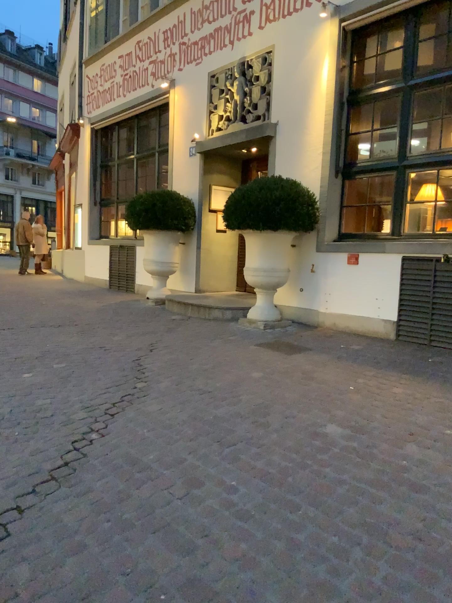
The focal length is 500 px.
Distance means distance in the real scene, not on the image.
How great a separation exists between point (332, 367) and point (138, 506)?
2.31 metres

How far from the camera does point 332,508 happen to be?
6.96ft

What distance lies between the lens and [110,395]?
11.7 ft

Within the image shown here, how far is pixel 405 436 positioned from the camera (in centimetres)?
279

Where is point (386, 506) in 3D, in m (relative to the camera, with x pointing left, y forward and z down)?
(-0.68, 2.13, 0.90)

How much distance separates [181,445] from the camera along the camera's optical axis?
2768mm

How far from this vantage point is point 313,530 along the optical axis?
199cm

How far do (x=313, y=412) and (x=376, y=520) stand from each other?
1159mm

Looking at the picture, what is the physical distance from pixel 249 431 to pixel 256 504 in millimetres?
759

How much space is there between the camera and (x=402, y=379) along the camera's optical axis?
3770 mm

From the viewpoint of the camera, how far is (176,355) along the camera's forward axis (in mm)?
4539

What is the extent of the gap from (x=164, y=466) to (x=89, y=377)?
1652 mm

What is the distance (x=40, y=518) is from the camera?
214 centimetres

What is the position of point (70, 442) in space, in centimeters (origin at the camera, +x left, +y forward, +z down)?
(87, 283, 84)

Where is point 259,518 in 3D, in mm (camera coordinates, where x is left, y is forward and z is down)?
(-140, 2072, 925)

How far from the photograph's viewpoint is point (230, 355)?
4531 millimetres

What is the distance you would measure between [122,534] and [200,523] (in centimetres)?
31
